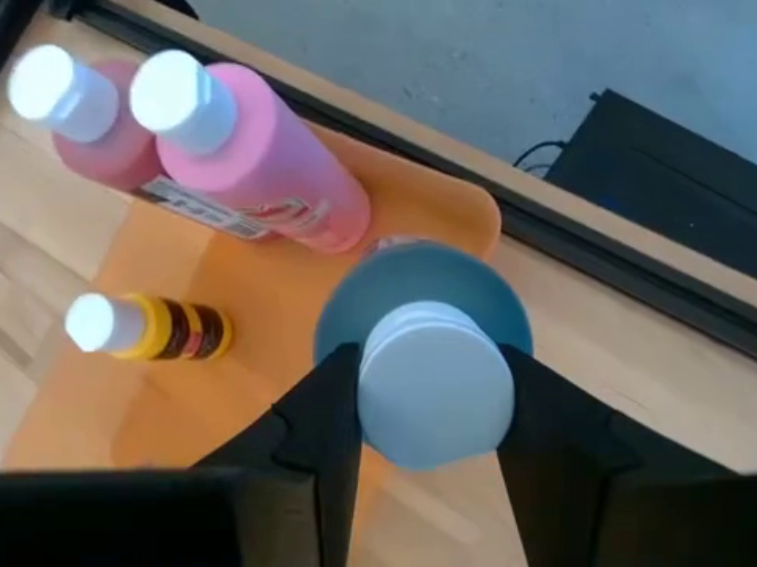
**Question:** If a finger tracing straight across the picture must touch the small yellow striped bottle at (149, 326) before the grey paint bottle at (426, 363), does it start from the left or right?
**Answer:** left

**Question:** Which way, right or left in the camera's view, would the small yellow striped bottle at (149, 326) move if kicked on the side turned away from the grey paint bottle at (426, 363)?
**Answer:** right

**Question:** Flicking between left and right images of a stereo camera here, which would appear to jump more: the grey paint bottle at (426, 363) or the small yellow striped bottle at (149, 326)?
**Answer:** the grey paint bottle

